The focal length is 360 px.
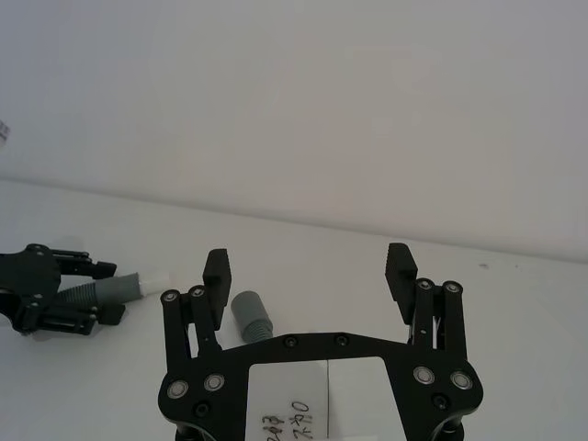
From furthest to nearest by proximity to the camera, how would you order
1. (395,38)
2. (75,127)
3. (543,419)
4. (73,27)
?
(75,127)
(73,27)
(395,38)
(543,419)

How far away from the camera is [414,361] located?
0.11 meters

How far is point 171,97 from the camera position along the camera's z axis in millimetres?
432

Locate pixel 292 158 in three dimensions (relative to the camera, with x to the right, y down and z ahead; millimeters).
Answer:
(-4, -76, 445)

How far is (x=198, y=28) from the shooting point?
15.07 inches

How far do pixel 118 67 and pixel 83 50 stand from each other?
43mm

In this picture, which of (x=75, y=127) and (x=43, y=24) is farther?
(x=75, y=127)

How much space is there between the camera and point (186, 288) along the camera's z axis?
0.38 meters

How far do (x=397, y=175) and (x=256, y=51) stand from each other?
0.21 metres

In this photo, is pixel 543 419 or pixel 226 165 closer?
pixel 543 419

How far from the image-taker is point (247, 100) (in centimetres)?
41.6

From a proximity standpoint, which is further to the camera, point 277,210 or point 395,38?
point 277,210

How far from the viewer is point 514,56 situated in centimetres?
34.2

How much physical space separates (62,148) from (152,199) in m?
0.14

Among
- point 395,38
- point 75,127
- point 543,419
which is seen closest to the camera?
point 543,419

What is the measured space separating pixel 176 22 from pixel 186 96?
79 mm

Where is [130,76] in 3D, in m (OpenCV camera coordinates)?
(-0.197, -0.171, 0.427)

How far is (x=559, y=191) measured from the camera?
0.40 metres

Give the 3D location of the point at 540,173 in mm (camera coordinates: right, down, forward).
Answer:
(271, -52, 396)

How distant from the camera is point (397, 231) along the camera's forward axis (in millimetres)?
468

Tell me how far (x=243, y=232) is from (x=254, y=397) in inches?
14.47

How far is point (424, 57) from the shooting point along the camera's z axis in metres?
0.36

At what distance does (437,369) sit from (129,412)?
248mm
